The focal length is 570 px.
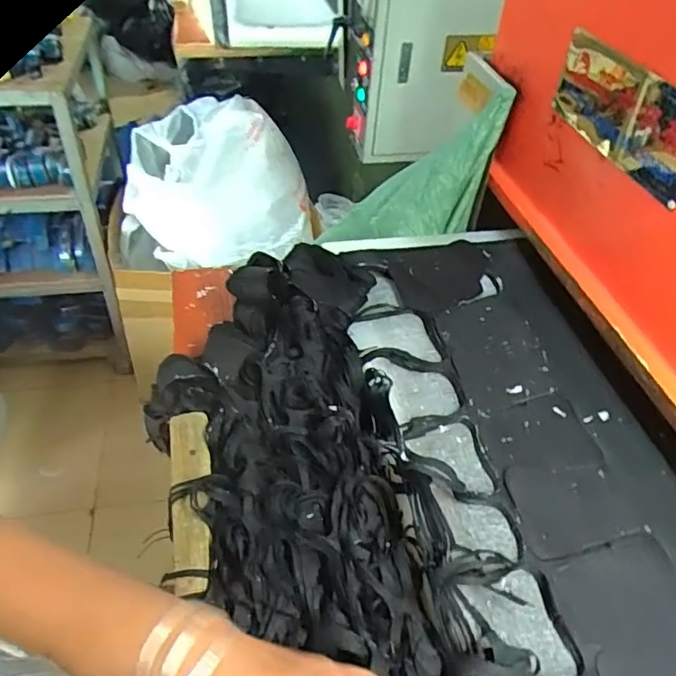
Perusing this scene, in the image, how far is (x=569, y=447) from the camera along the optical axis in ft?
2.053

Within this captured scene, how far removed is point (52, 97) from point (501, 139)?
0.875 m

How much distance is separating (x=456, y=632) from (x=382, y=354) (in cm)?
31.6

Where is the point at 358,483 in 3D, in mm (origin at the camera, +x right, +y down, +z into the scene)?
(20, 141, 550)

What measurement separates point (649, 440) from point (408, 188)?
524mm

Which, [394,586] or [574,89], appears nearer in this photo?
[394,586]

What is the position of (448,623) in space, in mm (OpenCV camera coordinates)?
(94, 243, 483)

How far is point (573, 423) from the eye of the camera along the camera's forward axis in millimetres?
648

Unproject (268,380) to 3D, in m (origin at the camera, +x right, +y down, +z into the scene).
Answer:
(-0.077, 0.048, 0.637)

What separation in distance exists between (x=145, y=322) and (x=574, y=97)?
1136 mm

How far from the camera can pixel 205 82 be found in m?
2.328

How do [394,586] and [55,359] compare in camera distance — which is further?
[55,359]

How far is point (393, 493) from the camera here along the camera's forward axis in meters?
0.564

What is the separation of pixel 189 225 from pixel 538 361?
96.1 centimetres

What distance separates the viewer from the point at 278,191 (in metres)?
1.509

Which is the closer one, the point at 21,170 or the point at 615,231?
the point at 615,231

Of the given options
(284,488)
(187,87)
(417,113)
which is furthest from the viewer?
(187,87)

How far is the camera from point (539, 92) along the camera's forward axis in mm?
790

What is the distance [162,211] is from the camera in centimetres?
135.8

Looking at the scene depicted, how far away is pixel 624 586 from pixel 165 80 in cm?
264.7

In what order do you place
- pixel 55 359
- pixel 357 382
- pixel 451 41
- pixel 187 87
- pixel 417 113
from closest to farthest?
pixel 357 382 < pixel 451 41 < pixel 417 113 < pixel 55 359 < pixel 187 87

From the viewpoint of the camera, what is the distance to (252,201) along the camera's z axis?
1450 millimetres

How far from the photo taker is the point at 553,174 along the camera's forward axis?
814 mm
